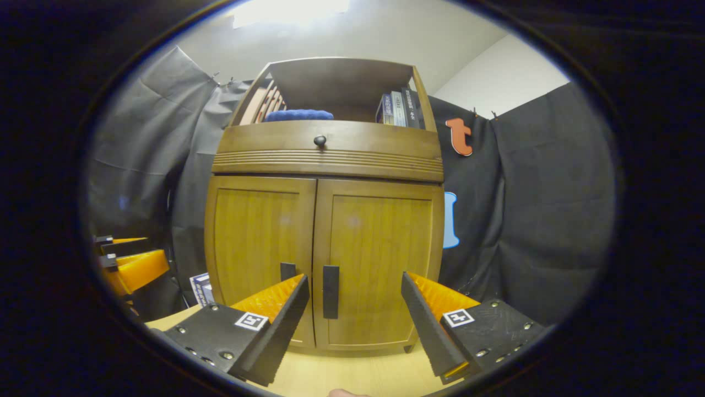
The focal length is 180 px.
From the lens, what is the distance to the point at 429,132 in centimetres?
37.3

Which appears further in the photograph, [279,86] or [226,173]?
[279,86]

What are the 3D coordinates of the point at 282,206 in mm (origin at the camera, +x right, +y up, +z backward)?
(-142, -8, -331)

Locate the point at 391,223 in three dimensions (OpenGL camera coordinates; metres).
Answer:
(0.075, -0.045, -0.336)

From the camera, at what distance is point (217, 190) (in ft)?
1.05

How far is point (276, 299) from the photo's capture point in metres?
0.10

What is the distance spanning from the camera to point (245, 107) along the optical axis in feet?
1.31

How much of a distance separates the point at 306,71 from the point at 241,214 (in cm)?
63.8

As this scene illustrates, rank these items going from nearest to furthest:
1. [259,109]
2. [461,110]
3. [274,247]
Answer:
[274,247] < [259,109] < [461,110]

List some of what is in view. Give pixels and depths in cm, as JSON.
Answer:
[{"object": "small wooden shoe cabinet", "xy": [327, 149], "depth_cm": 35.0}]

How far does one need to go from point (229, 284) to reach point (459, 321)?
0.44 metres

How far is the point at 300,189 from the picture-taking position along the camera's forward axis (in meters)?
0.34

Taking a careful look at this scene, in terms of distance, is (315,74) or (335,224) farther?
(315,74)

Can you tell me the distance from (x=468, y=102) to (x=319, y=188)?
1593 mm

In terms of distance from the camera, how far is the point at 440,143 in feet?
2.53

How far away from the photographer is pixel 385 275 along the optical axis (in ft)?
1.06

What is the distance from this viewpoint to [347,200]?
33.8 centimetres

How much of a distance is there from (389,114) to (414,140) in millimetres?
219
